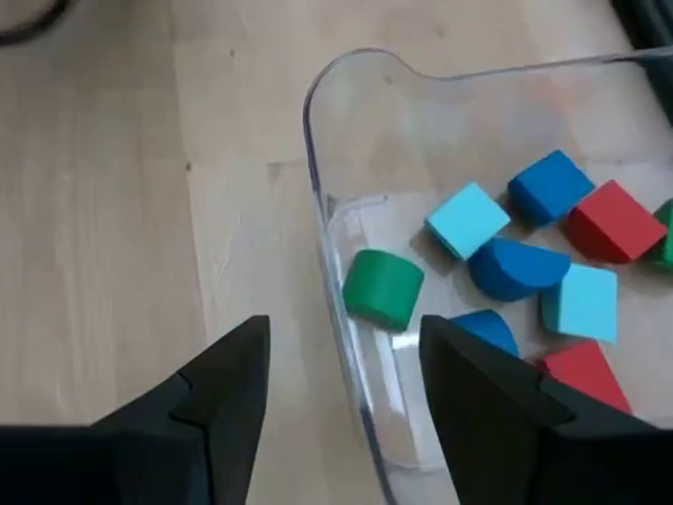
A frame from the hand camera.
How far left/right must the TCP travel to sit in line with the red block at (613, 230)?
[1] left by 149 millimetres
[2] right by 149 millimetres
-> [2]
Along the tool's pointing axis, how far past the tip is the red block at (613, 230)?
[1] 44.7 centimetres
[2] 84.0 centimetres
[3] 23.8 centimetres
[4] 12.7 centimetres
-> [4]
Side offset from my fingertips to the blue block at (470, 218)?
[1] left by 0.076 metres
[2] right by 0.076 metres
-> [2]
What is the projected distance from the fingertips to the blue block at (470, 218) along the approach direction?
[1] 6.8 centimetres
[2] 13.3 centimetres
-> [2]
